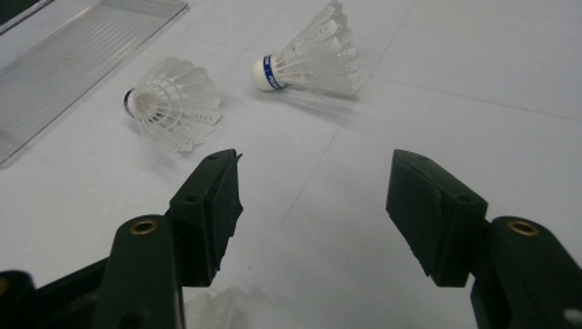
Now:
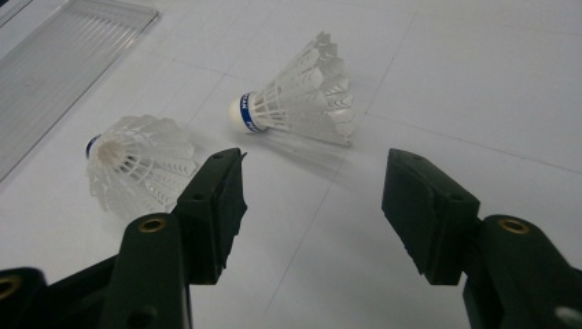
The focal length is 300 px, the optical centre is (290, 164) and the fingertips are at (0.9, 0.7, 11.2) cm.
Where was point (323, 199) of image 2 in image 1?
[333, 137]
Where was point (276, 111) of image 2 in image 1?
[294, 66]
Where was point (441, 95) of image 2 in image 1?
[437, 63]
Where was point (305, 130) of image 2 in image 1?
[319, 84]
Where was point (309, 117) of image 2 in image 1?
[323, 71]
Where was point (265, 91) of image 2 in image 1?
[285, 50]
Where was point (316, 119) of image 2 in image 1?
[328, 74]
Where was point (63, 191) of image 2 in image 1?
[97, 139]
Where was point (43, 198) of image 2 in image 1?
[78, 145]
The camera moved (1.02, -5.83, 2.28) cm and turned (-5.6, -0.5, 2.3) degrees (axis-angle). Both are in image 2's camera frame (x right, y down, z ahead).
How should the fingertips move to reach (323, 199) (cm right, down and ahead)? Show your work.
In image 1: (333, 137)
Lens distortion: small
Corrected for the turn = (333, 137) rotated by (5.6, 0.5, -2.3) degrees = (335, 105)
Disparity in y = 105 - 199 = -94 px
Pixels from centre = 105 - 164 = -59 px
Depth = (focal length × move down - pixels from centre × move ahead) / disparity = (300 × (-5.83) - (-59) × 2.28) / (-94) = (-1749 - (-134.52)) / (-94) = -1614.48 / (-94) = 17.2 cm
Right of the camera = (x - centre x) × depth / focal length = (323 - 290) × 17.2 / 300 = 1.9 cm
Down from the camera = (y - centre y) × depth / focal length = (199 - 164) × 17.2 / 300 = 2.0 cm
From the fingertips = (right, down, depth) - fingertips = (1.9, 2.0, 17.2) - (0.9, 0.7, 11.2) = (1.0, 1.3, 6.0) cm
Would the fingertips close on that exact spot? no
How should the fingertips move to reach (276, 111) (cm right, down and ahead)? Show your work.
In image 1: (294, 66)
Lens distortion: small
Corrected for the turn = (294, 66) rotated by (5.6, 0.5, -2.3) degrees = (292, 32)
Disparity in y = 32 - 111 = -79 px
Pixels from centre = 32 - 164 = -132 px
Depth = (focal length × move down - pixels from centre × move ahead) / disparity = (300 × (-5.83) - (-132) × 2.28) / (-79) = (-1749 - (-300.96)) / (-79) = -1448.04 / (-79) = 18.3 cm
Right of the camera = (x - centre x) × depth / focal length = (276 - 290) × 18.3 / 300 = -0.9 cm
Down from the camera = (y - centre y) × depth / focal length = (111 - 164) × 18.3 / 300 = -3.2 cm
From the fingertips = (right, down, depth) - fingertips = (-0.9, -3.2, 18.3) - (0.9, 0.7, 11.2) = (-1.8, -3.9, 7.1) cm
Would the fingertips close on that exact spot? no
